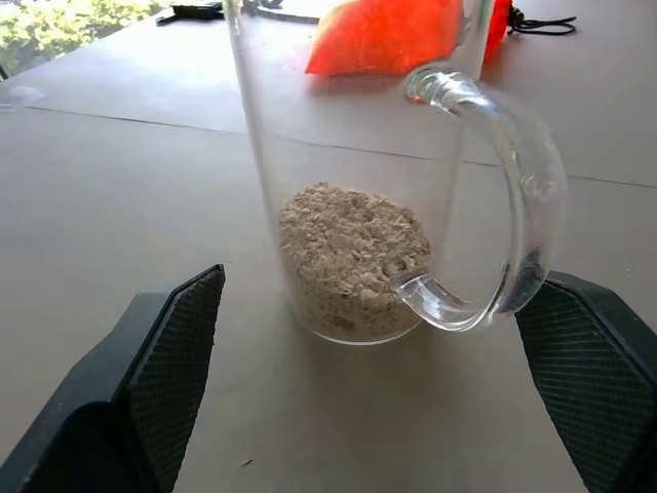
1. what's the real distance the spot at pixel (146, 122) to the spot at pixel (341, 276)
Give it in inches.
9.6 in
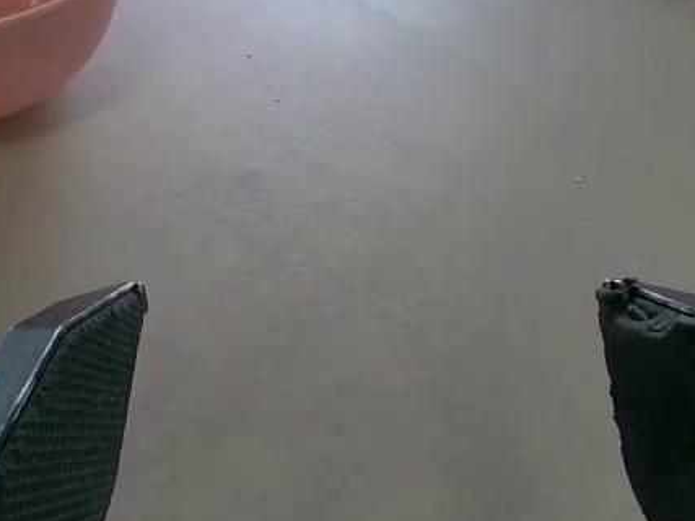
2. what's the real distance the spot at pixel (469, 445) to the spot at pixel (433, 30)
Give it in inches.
8.5 in
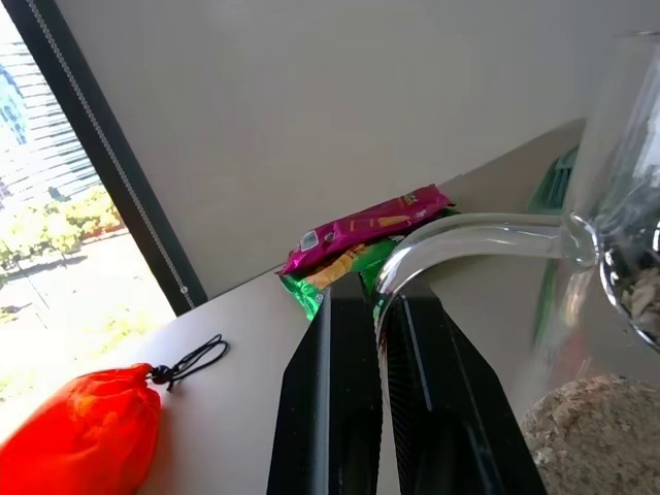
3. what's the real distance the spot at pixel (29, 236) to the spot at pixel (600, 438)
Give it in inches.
43.1 in
